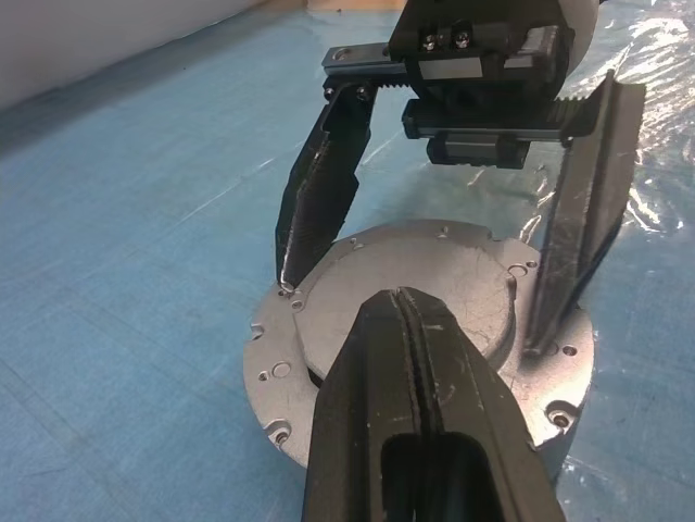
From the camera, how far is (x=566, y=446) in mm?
98

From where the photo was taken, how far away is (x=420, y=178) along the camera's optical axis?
236 millimetres

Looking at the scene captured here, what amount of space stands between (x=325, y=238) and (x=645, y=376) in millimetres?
116

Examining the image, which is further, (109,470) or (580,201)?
(109,470)

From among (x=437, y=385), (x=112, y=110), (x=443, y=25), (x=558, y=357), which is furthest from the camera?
(x=112, y=110)

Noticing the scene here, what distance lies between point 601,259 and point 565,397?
0.109 feet

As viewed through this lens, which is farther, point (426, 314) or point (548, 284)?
point (548, 284)

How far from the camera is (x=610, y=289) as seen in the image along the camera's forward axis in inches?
6.55

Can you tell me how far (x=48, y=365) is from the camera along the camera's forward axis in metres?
0.183

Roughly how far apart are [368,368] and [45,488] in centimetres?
14.1

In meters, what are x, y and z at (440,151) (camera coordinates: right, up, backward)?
(0.031, 0.039, -0.147)

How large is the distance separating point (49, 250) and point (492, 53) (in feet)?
0.853

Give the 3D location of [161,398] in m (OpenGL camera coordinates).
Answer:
(-0.072, -0.051, -0.162)

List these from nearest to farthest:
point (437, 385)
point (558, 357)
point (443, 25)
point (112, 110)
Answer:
point (437, 385) → point (558, 357) → point (443, 25) → point (112, 110)

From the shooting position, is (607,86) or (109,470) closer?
(607,86)

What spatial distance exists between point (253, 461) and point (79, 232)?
203 mm

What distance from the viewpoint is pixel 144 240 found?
0.796 ft

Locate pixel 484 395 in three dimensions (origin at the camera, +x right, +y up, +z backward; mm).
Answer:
(20, -19, -63)

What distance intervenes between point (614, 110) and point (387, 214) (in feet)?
0.385

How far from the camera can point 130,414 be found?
0.159m

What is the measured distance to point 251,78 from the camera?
0.421 meters

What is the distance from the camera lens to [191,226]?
0.801 feet

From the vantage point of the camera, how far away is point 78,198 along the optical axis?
294mm
